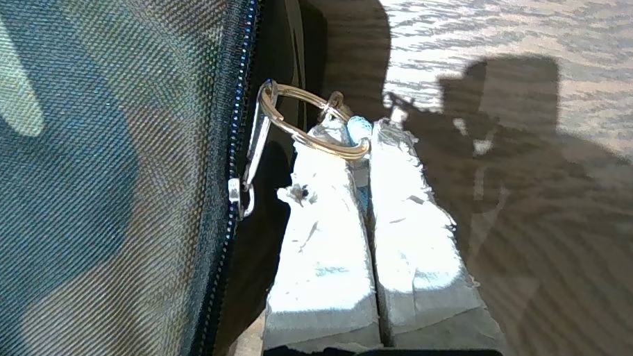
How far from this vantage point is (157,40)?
0.105 metres

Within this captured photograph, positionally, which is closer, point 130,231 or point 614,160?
point 130,231

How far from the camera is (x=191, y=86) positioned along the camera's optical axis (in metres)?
0.105

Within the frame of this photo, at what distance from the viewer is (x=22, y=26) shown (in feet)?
0.381

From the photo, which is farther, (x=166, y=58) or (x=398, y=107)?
(x=398, y=107)

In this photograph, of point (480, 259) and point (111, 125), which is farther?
point (480, 259)

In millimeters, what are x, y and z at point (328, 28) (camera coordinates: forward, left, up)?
(277, -8, 94)

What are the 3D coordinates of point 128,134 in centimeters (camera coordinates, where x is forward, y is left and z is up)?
(11.5, 4.8, 1.1)

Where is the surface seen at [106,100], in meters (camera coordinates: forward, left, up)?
(0.115, 0.054, 0.020)

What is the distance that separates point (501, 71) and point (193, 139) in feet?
0.705

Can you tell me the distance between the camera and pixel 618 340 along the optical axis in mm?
275

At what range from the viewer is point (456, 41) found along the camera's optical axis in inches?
10.41

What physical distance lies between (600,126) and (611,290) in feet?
0.329

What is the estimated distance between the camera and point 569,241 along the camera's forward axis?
0.891 feet

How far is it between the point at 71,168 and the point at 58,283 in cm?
3.3

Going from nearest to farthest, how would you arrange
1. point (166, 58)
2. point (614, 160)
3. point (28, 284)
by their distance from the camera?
point (166, 58), point (28, 284), point (614, 160)

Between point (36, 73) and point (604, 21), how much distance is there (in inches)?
10.84

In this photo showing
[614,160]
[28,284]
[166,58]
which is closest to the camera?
[166,58]

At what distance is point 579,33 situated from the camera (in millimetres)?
250

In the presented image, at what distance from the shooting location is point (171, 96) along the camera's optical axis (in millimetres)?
108

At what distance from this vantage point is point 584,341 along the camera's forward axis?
280 millimetres

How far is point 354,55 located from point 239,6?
18.3 cm
